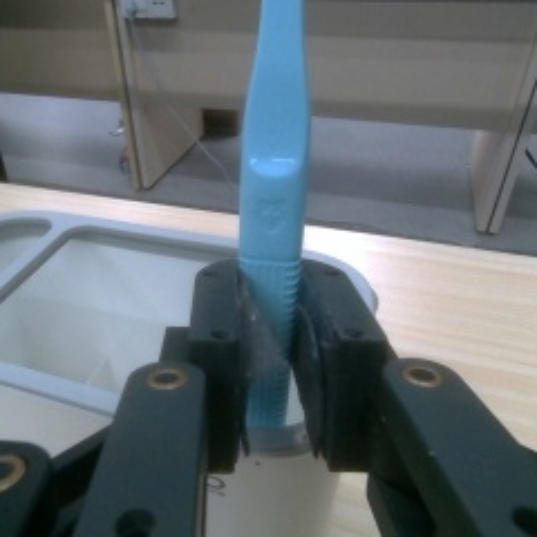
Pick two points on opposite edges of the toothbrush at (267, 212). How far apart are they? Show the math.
True size ≈ 1.2 cm
Opposite edges: (239, 212), (302, 214)
Size in the image = √((302 − 239)² + (214 − 212)²) = 63 px
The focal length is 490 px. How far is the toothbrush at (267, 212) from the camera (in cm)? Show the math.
Depth = focal length × true size ÷ size in the image = 490 × 1.2 ÷ 63 = 9.3 cm
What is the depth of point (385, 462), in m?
0.07
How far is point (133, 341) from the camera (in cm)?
21.7
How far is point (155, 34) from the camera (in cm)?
143.9
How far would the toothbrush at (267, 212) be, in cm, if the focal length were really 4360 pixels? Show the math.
Depth = focal length × true size ÷ size in the image = 4360 × 1.2 ÷ 63 = 83.0 cm
